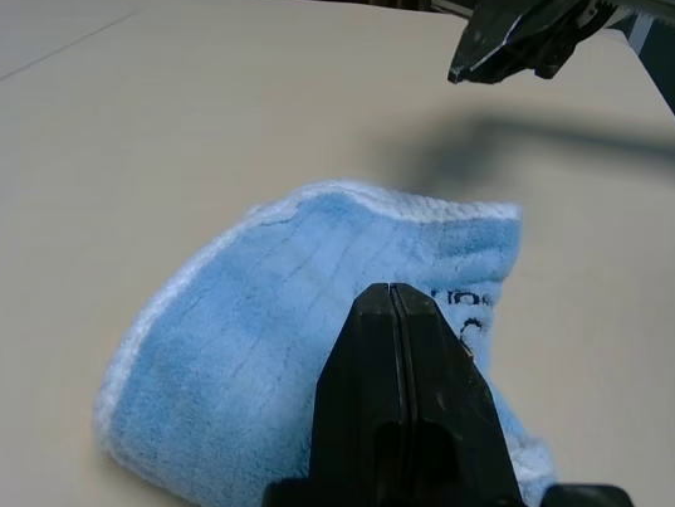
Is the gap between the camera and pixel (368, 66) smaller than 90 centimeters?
Yes
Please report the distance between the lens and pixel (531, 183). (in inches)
The estimated depth of pixel (531, 183) from the camera is 13.3 inches.
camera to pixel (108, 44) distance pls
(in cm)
From where the picture was taken, pixel (108, 44) is about 51.9 centimeters away.
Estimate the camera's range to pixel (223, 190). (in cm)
Measured from the camera, pixel (223, 190) is 31.8 centimeters away.
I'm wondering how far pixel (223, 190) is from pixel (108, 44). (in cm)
distance from pixel (108, 44) to pixel (223, 190) is roughly 31.7 centimeters
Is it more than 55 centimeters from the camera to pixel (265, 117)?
No
